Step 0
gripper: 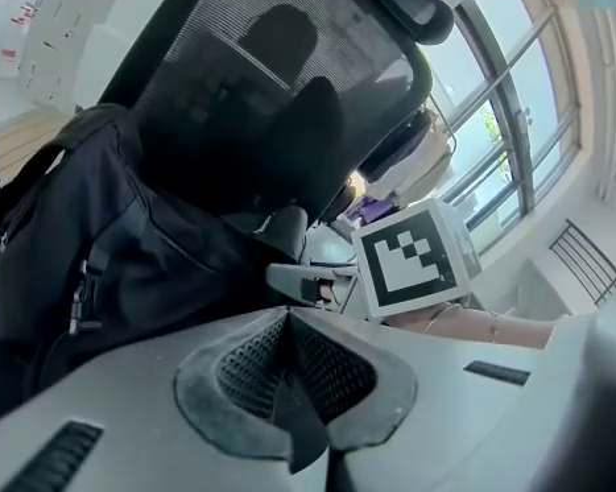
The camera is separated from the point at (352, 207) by 198 cm.
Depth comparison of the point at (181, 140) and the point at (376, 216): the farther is the point at (376, 216).
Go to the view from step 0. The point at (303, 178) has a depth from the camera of 37 cm.
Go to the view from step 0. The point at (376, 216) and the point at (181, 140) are 182 cm apart.
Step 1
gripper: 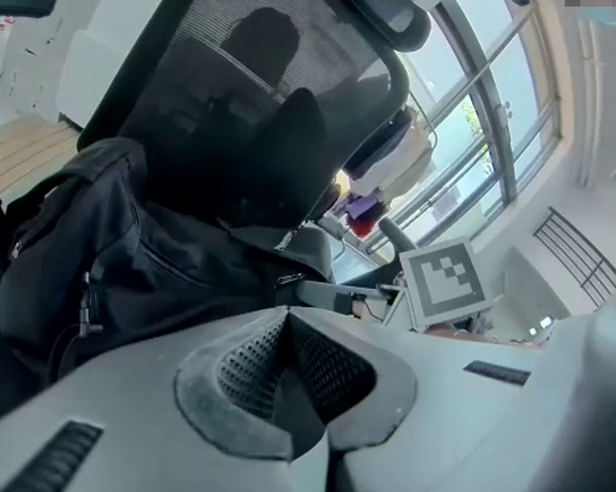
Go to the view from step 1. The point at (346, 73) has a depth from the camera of 30 cm.
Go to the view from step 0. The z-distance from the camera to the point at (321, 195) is 41 cm.
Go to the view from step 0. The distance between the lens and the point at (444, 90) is 142 cm.
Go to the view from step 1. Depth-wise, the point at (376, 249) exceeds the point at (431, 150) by 149 cm.
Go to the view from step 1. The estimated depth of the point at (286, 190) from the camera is 41 cm.
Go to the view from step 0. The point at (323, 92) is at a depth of 28 cm.
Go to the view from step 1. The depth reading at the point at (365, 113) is 38 cm.
